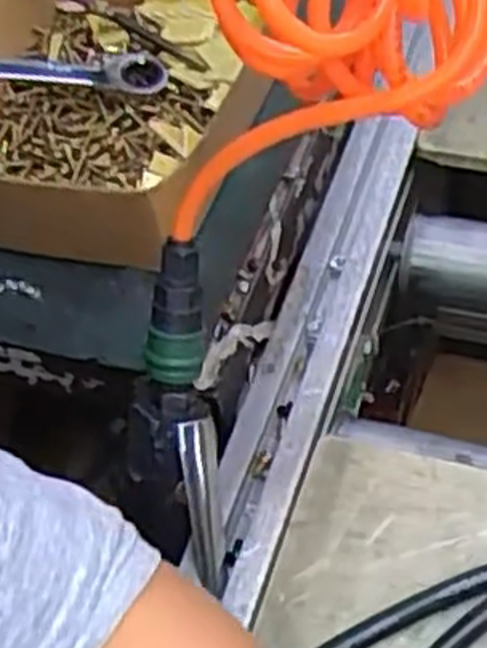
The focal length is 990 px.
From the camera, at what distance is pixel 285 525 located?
45.0 cm

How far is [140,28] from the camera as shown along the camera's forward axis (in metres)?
0.612

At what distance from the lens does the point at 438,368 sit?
89.3 cm

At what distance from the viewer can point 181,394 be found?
0.436 metres

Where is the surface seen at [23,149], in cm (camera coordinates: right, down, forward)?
(-12.5, -9.9, 58.1)

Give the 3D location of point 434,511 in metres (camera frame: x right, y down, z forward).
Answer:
(0.088, 0.086, 0.447)

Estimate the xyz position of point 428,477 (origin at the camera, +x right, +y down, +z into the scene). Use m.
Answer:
(0.087, 0.072, 0.458)

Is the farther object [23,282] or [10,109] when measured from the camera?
[10,109]

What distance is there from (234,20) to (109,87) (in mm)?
248

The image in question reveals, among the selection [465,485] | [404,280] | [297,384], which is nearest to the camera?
[465,485]

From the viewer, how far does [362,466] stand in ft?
1.533

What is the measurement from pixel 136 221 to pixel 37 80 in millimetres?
141

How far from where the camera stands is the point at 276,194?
0.561m

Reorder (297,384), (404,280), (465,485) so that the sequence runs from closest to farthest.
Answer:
(465,485), (297,384), (404,280)

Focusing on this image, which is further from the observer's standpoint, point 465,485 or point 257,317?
point 257,317

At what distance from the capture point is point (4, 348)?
520 mm

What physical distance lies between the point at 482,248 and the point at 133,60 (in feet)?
0.768

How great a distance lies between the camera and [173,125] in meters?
0.562

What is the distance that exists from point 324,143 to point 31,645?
1.235 ft

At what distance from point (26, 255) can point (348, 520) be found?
0.232 metres

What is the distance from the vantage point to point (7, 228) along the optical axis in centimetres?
53.5

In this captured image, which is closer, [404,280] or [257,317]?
[257,317]

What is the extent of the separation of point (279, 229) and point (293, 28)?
203mm
